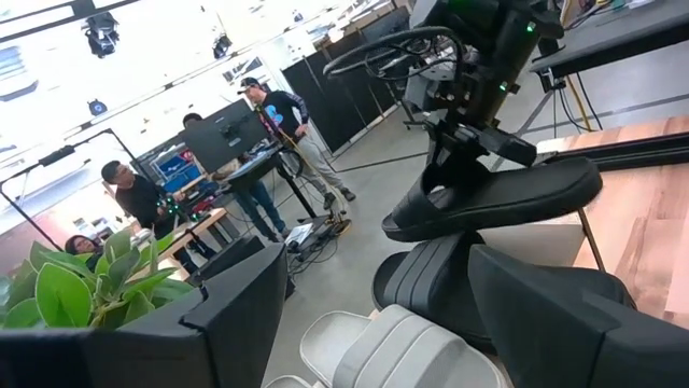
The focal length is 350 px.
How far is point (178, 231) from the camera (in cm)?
285.0
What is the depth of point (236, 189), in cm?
313.2
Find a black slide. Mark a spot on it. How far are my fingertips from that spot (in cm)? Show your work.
Where the fingertips would meet: at (379, 258), depth: about 11.0 cm
Black slide: at (463, 197), depth: about 38.2 cm
Ahead = object depth - fingertip depth = 38.2 - 11.0 = 27.2 cm
Right of the fingertips: about 11.7 cm
Down from the fingertips: about -1.8 cm
Straight-line distance = sqrt(ahead^2 + right^2 + down^2) = sqrt(27.2^2 + 11.7^2 + (-1.8)^2) = 29.7 cm
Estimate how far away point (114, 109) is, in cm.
363.7
